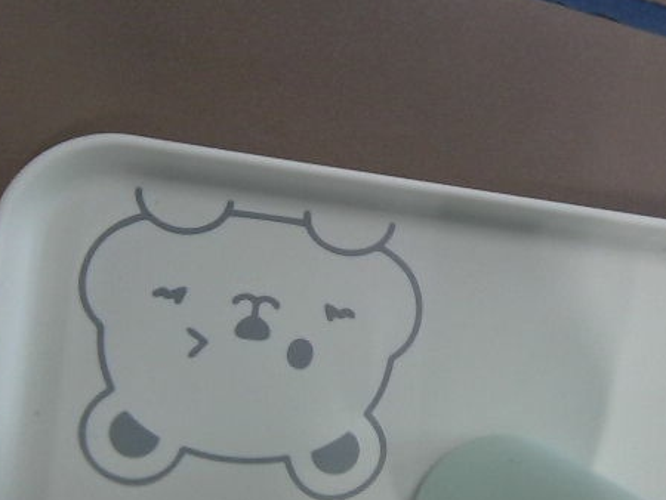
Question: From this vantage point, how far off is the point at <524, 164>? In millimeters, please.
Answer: 216 mm

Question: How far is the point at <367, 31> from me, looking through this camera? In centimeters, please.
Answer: 20.9 cm

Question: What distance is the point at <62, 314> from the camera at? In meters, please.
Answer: 0.205 m

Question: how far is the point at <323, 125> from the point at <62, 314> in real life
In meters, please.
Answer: 0.095 m

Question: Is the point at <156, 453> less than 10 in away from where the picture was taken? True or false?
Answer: true

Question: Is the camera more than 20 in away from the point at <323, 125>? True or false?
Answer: false

